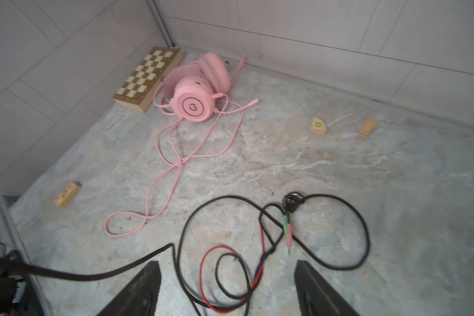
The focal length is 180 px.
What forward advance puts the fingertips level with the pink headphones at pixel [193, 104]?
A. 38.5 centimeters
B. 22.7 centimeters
A.

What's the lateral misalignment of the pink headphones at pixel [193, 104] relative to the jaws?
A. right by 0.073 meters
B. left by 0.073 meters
B.

